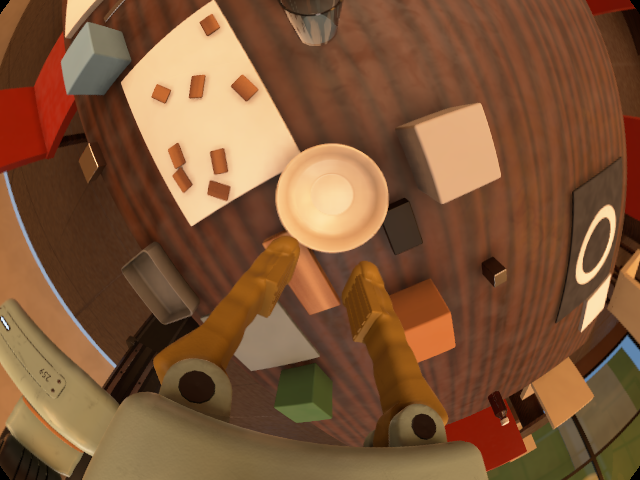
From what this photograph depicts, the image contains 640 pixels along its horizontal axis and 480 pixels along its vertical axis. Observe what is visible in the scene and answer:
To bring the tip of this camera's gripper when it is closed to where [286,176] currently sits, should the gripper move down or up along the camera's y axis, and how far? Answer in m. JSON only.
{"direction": "up", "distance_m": 0.085}

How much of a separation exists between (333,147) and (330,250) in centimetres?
11.3

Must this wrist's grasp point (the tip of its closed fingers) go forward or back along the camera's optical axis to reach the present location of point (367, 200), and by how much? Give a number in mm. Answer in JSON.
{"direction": "forward", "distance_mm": 130}

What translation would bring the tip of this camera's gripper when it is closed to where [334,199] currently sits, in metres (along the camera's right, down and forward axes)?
(0.016, -0.065, 0.137)

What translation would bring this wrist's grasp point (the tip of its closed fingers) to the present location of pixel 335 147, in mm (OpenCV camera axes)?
(14, -110, 86)

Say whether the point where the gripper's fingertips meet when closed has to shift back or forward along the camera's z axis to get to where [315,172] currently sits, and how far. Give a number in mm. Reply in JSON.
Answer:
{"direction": "forward", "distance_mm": 122}

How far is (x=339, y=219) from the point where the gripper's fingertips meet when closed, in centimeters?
15.2

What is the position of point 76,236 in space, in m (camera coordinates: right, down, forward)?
(-2.104, -0.030, 1.260)

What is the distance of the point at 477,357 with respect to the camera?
0.403 meters

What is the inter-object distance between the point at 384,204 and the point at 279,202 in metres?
0.112

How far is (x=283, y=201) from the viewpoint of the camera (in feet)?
0.834

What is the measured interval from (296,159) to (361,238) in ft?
0.368

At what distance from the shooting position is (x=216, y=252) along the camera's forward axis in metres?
0.317

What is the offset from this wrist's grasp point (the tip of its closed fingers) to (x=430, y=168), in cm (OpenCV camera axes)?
(9.9, -8.3, 5.7)

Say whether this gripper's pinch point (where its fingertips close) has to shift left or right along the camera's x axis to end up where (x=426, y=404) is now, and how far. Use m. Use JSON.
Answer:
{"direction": "right", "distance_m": 0.035}

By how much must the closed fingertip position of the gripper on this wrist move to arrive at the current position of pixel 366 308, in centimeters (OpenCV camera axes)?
(2.0, 1.3, -3.2)

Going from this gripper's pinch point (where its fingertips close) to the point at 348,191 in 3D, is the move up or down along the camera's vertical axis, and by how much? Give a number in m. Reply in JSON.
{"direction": "up", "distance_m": 0.074}

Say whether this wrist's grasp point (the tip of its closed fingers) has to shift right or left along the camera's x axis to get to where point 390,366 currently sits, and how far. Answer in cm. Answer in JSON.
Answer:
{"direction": "right", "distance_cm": 2.6}

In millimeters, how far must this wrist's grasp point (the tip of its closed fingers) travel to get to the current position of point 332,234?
150

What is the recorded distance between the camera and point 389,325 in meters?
0.094
